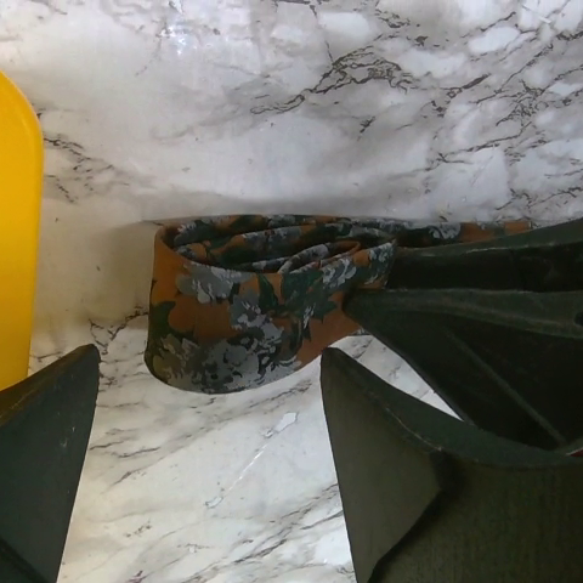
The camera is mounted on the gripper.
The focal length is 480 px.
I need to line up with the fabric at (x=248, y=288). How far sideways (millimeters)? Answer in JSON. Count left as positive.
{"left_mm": -12}

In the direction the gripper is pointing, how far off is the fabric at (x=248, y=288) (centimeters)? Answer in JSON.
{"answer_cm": 1}

